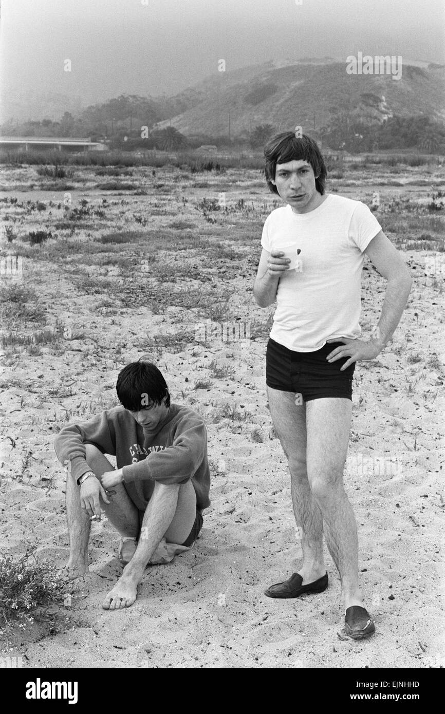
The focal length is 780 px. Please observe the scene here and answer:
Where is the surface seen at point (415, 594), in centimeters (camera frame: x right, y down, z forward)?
(93, 114, 374)

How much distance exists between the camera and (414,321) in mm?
8422

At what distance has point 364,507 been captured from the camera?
4.70 metres

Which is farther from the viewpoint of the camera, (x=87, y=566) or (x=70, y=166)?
(x=70, y=166)

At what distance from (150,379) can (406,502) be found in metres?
2.08

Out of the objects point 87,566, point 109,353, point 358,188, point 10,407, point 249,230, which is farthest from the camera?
point 358,188

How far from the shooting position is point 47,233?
1269cm

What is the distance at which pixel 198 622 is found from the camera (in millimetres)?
3477

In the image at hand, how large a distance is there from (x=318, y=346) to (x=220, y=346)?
437 cm

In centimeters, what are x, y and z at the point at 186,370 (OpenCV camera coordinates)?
(-32, 12, 692)

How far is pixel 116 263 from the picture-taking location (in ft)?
35.3

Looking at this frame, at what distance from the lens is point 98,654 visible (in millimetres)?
3238

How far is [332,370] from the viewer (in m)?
3.18

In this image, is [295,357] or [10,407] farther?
[10,407]

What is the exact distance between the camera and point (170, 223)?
1486 centimetres

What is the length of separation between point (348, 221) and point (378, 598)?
1811 mm

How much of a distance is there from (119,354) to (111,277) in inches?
119

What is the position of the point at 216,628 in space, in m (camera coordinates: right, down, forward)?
(-0.03, 1.20, 3.44)

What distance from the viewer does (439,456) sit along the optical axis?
539 cm

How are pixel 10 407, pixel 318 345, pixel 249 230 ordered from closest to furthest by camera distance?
pixel 318 345
pixel 10 407
pixel 249 230

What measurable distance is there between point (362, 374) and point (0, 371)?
10.4 feet

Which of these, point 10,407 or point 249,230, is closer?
point 10,407

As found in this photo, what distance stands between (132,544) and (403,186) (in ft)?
84.0
